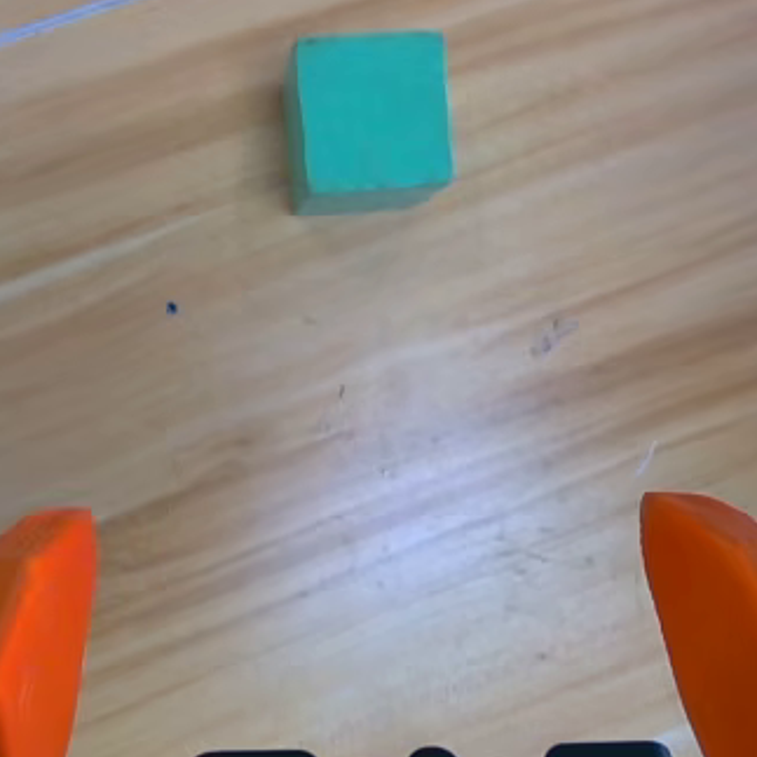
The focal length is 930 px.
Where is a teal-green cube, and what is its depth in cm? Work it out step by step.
Pixel: (366, 92)
Edge pixels: (290, 128), (449, 116)
Size in pixels = √((449 − 290)² + (128 − 116)²) = 159 px
Real size ≈ 4.2 cm
Depth = focal length × real size / size in pixels = 930 × 4.2 / 159 = 24.6 cm
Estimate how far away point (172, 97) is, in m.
0.275
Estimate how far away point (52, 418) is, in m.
0.283
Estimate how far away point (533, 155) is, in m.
0.290
